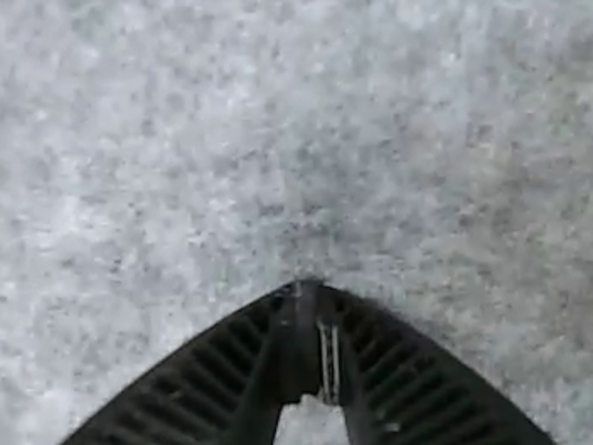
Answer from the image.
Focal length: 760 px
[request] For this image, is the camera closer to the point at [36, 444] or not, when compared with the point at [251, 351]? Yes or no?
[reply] no
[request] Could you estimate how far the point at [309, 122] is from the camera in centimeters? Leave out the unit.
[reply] 10.9
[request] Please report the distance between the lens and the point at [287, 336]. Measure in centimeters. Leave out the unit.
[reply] 11.4
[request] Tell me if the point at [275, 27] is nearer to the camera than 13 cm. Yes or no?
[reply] yes
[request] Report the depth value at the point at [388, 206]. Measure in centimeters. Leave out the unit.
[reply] 11.3
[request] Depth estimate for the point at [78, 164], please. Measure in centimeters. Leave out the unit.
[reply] 11.5
